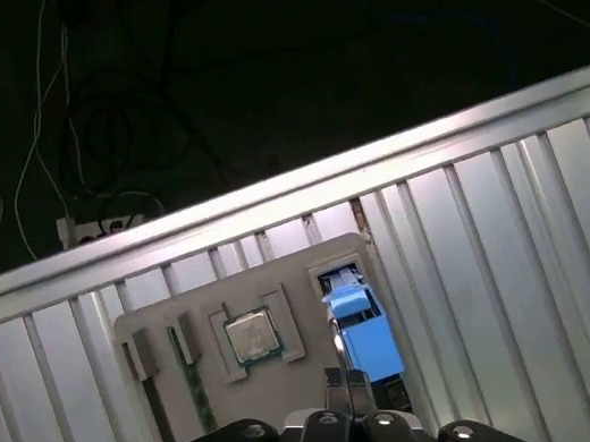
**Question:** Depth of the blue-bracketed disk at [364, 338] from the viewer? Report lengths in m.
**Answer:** About 0.196 metres.

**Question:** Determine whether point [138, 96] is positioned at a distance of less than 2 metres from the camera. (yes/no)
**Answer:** Yes.

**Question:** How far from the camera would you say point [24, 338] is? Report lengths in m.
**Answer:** About 0.368 metres.

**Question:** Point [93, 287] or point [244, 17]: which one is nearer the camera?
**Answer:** Point [93, 287].

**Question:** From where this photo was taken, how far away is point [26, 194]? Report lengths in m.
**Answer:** About 1.244 metres.

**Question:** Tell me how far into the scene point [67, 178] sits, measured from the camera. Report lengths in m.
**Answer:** About 1.232 metres.

